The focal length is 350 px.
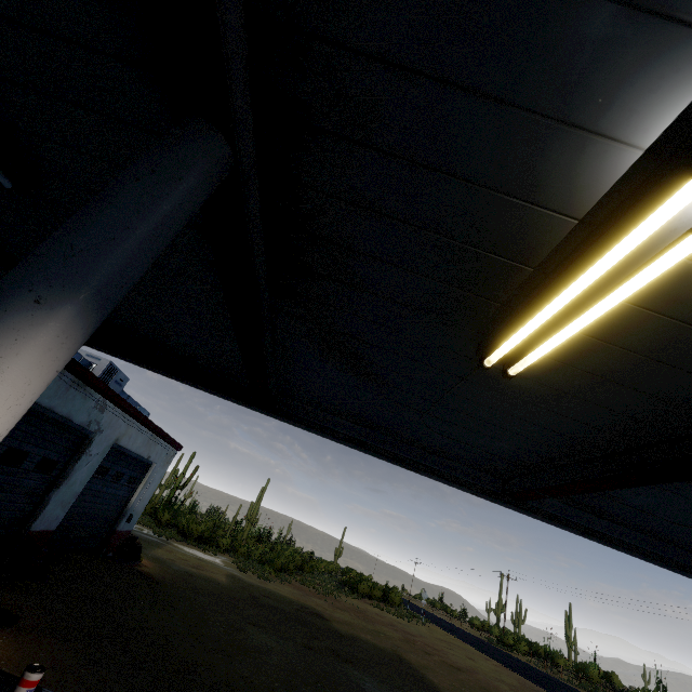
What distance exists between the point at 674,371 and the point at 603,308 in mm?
975

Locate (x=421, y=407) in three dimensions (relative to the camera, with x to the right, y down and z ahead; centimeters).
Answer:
(82, 66, 377)

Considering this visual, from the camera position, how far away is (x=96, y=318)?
1.17 m

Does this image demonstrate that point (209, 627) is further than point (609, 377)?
Yes

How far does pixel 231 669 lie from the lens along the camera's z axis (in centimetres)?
737

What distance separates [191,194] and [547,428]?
341cm

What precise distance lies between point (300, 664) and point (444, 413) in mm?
9988

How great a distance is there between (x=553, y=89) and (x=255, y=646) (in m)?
12.7

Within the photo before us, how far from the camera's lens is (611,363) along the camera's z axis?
225 cm

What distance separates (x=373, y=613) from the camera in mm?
27922

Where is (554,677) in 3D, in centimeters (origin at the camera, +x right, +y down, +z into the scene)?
(1822, 2900, 3028)

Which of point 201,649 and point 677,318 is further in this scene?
point 201,649

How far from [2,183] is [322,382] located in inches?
123

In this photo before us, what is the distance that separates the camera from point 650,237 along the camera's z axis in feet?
4.61

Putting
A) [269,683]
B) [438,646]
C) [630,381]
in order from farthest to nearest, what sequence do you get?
[438,646] → [269,683] → [630,381]

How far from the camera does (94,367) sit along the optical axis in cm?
985

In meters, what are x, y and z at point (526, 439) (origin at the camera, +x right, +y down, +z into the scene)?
(1.86, 0.97, 3.58)

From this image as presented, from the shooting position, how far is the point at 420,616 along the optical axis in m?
35.0

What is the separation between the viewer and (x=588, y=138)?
130 centimetres

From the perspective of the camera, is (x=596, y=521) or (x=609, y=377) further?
(x=596, y=521)

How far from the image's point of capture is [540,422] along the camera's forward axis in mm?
3188

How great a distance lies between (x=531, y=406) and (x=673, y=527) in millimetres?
3207

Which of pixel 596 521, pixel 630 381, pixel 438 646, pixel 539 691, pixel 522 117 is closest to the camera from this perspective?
pixel 522 117
